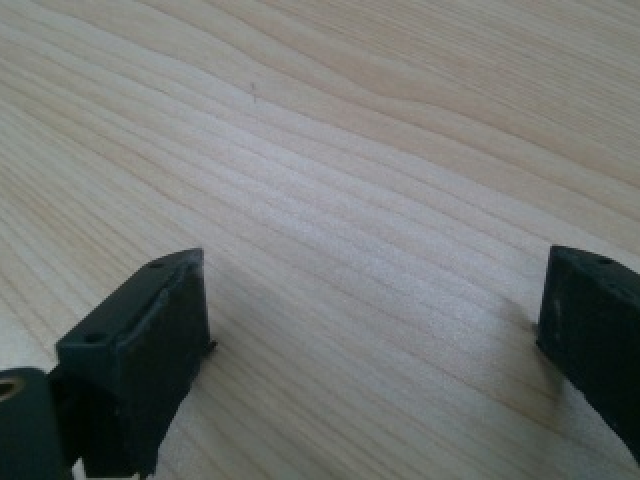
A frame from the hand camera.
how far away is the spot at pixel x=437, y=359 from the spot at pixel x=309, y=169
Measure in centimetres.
I get 6.8 cm.
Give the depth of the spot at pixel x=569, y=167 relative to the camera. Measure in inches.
Somewhere near 5.3 in.
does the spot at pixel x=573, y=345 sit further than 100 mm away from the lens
no
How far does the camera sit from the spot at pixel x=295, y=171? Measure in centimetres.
Close to 13.6 cm.
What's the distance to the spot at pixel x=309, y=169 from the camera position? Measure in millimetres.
Looks like 137 mm.
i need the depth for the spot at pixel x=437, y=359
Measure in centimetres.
Roughly 10.8 cm.
